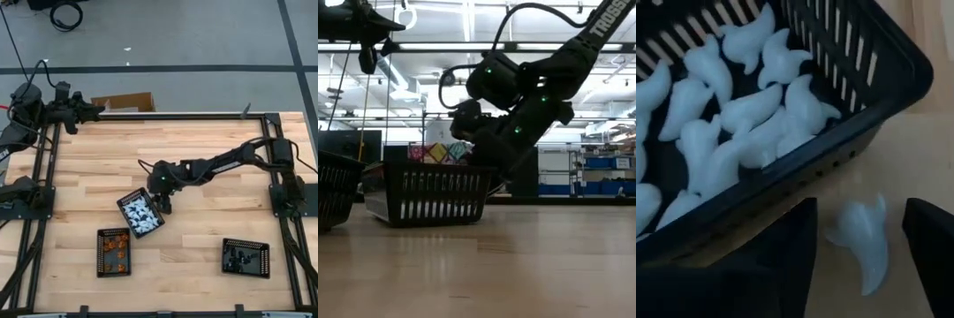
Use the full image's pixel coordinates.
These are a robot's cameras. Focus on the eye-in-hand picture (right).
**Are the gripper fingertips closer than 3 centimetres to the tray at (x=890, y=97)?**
no

